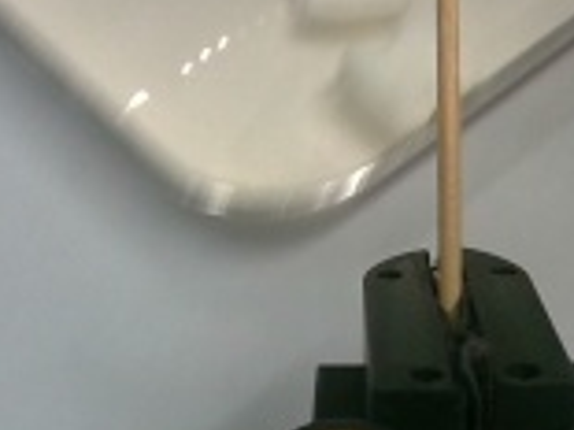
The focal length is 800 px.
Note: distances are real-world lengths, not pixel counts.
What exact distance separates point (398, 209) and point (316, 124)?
0.029m

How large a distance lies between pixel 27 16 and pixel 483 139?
0.117 metres

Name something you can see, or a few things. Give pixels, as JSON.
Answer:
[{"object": "skewer", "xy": [442, 53]}]

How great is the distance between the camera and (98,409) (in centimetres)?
15.0

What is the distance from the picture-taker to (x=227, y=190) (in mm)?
173

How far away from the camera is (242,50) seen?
20.0 centimetres

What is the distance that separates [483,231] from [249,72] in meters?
0.068

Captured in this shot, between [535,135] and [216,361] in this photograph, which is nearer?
[216,361]

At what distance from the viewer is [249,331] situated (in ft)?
0.516

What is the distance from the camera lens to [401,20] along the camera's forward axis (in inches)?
7.92

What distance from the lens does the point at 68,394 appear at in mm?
152

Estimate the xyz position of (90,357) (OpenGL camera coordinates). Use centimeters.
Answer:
(-3.7, -2.8, -15.7)

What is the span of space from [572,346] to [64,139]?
12.1 centimetres

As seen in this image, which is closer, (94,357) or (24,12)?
(94,357)

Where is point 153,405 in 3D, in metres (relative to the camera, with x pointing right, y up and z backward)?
(-0.024, -0.036, -0.150)

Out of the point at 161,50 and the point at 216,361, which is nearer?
the point at 216,361

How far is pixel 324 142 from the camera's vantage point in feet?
0.594

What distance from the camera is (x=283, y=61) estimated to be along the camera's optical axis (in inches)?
7.77
